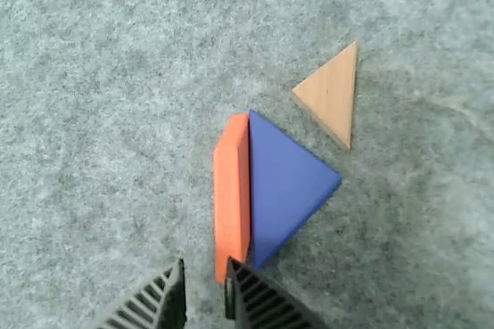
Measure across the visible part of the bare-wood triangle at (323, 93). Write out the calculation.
Physical size ~ 2.2 cm
Opposite edges: (292, 91), (354, 95)
Size in the image = sqrt((354 - 292)**2 + (95 - 91)**2) = 62 px
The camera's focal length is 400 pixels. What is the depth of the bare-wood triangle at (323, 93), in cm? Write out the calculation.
Distance = focal length * physical size / size in the image = 400 * 2.2 / 62 = 14.2 cm
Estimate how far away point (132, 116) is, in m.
0.177
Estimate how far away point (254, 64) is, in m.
0.170
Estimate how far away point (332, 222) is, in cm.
14.8
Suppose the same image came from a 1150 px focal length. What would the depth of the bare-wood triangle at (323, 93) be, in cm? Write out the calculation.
Distance = focal length * physical size / size in the image = 1150 * 2.2 / 62 = 40.8 cm
